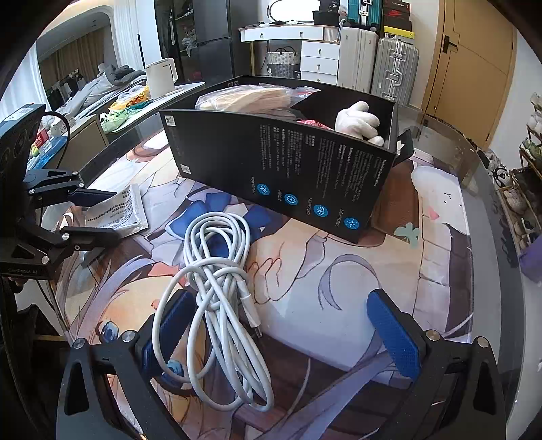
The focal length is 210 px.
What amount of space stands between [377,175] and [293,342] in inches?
3.81

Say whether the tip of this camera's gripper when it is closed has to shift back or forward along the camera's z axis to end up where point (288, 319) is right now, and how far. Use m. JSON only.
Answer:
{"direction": "back", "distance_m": 0.020}

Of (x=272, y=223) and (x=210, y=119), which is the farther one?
(x=272, y=223)

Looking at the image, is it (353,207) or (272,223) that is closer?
(353,207)

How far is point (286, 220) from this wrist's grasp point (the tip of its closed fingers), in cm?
5.2

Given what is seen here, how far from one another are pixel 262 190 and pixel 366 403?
0.151 metres

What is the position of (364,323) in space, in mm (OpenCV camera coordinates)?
(48, 51, 106)

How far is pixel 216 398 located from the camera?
0.081 metres

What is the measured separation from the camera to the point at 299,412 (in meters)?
0.078

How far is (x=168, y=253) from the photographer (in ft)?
0.440

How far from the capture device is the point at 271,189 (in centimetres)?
13.9

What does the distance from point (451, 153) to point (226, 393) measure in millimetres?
430

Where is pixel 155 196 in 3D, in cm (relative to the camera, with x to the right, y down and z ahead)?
(-11.9, -3.6, 17.0)

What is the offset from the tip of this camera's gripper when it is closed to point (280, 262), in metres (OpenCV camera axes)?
(-0.002, -0.019, 0.002)

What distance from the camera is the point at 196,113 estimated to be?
0.114m

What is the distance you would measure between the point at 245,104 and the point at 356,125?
0.081 m

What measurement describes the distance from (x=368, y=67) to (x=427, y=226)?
5.860ft

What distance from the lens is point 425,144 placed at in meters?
0.252

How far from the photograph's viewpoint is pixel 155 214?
6.16 inches

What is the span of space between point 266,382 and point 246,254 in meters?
0.078

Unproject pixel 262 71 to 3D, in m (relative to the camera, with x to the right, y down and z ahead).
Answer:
(-0.212, -1.823, 1.783)

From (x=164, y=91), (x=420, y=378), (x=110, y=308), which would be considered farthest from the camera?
(x=164, y=91)

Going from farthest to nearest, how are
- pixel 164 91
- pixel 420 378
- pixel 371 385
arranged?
pixel 164 91 → pixel 371 385 → pixel 420 378

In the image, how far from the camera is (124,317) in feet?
0.336

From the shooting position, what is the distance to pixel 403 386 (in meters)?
0.080

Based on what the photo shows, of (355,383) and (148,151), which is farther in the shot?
(148,151)

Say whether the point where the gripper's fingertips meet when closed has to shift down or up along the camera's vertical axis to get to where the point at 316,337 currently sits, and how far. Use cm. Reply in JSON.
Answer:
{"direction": "down", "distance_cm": 2.0}
